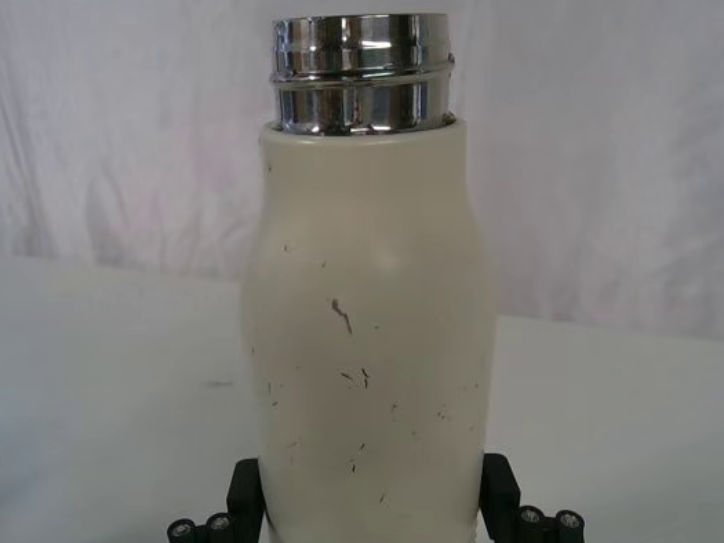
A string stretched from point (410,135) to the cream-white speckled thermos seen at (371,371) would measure 0.052 m.
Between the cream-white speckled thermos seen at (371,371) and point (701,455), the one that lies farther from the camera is point (701,455).
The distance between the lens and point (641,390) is 0.366 m.
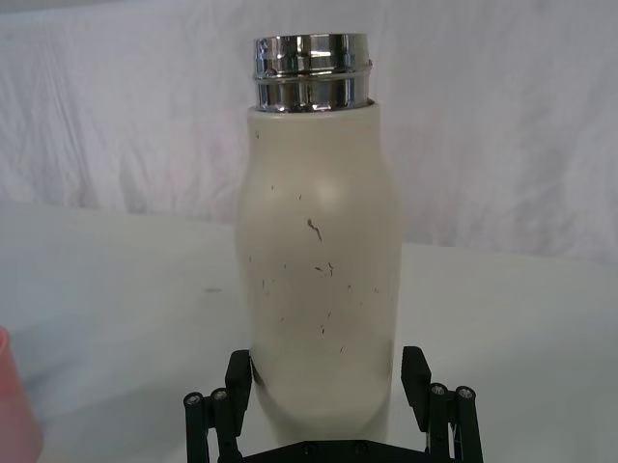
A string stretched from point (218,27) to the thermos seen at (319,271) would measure 0.509 m.
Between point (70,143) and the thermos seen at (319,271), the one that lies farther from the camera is point (70,143).
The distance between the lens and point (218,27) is 0.516 m.
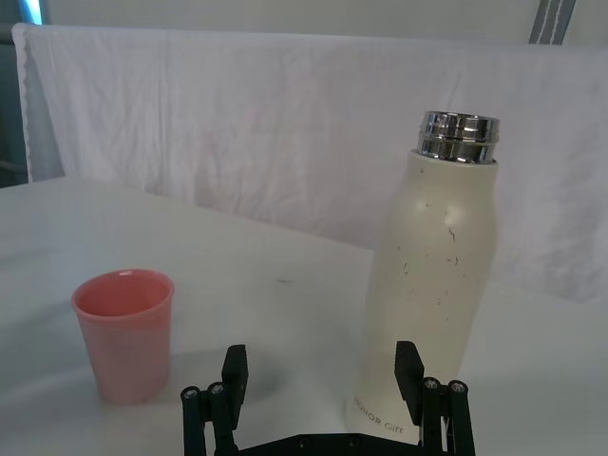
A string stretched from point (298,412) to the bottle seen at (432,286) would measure 0.160 m.
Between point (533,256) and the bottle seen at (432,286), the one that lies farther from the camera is point (533,256).
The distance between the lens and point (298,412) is 0.287 m.
